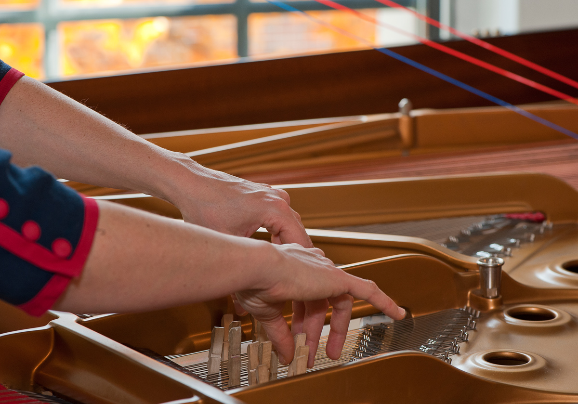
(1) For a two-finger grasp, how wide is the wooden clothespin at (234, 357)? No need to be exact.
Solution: about 12 millimetres
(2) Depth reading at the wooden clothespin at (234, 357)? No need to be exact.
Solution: about 1118 millimetres
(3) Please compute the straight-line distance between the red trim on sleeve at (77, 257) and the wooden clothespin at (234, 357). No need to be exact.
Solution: about 289 millimetres
